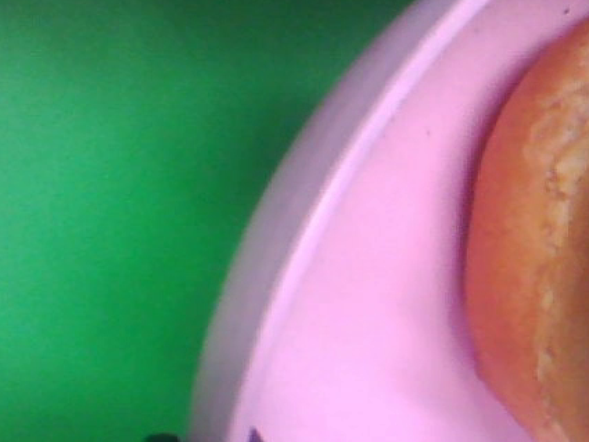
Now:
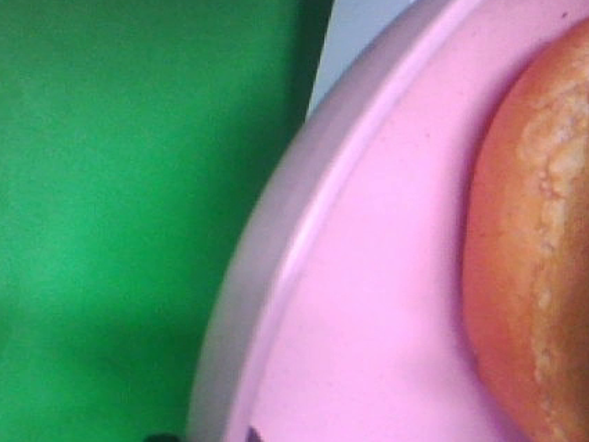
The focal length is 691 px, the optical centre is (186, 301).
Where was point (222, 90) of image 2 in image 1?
hidden
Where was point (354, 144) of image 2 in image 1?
moved
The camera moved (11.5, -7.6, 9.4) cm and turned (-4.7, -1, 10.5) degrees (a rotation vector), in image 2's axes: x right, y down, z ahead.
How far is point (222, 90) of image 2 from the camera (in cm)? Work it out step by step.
Same point in image 1: hidden, so can't triangulate
Depth ≈ 18.4 cm
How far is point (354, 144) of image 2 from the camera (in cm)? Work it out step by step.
Same point in image 1: it moved, so can't triangulate
Depth ≈ 8.8 cm
